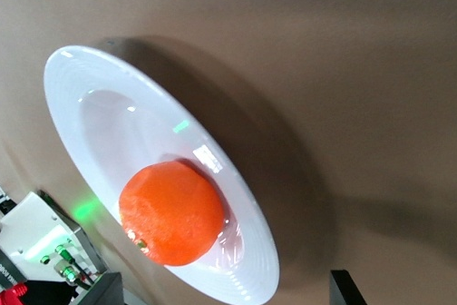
Can you confirm whether the orange at column 170, row 206 is to the right of the gripper?
(A) No (B) Yes
A
Which vertical direction, in this photo, should the gripper move to close the distance between itself and the pale plate at column 120, row 124?
(A) up (B) down
A
With the wrist camera held in place, toward which side should the pale plate at column 120, row 124 be moved to centre it horizontally in the image?
(A) right (B) left
A
